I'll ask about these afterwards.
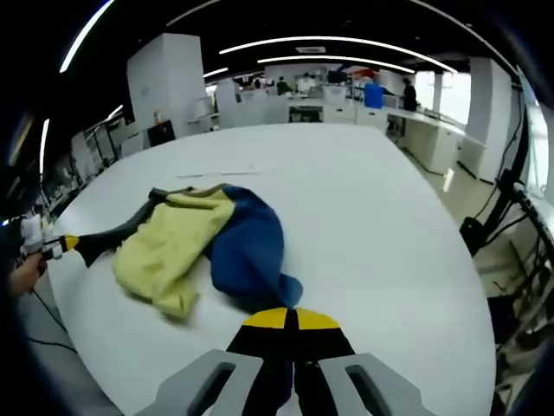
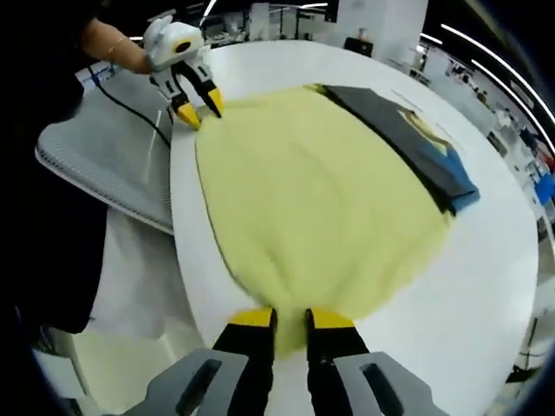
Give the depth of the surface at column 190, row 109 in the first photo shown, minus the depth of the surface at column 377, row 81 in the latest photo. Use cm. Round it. 193 centimeters.
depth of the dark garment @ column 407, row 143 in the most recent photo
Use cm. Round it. 21 centimeters.
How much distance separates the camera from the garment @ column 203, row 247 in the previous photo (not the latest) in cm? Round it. 25 centimeters.
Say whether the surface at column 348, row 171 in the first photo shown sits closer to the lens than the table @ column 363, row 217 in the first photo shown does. Nope.
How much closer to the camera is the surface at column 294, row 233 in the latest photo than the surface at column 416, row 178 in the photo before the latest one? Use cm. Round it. 25 centimeters.
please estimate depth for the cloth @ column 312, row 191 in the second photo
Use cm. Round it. 16 centimeters.
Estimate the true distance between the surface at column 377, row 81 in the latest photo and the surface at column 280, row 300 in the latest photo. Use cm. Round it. 63 centimeters.
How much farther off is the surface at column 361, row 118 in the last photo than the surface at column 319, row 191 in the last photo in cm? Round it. 7 centimeters.
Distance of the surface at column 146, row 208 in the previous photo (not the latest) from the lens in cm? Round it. 36 centimeters.
